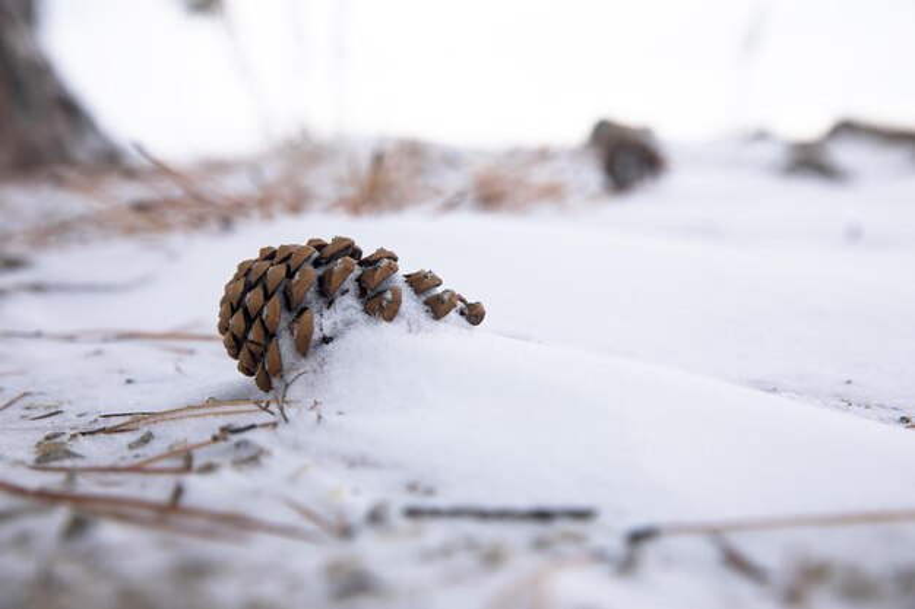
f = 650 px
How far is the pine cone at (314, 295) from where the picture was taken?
190 millimeters
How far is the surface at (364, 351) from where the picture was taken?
177 millimeters
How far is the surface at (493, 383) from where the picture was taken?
160 millimeters
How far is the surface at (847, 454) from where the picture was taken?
135 millimeters
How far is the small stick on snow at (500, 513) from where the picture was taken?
126 millimeters
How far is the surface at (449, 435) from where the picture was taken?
146 millimeters
